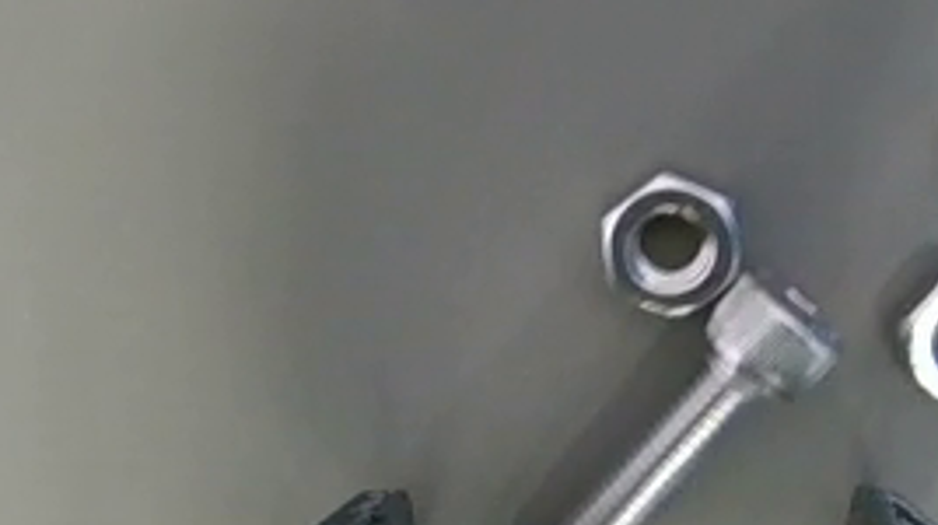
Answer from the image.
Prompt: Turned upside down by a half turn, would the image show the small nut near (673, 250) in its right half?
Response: no

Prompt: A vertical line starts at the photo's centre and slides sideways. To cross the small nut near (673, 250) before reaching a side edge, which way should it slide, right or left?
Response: right

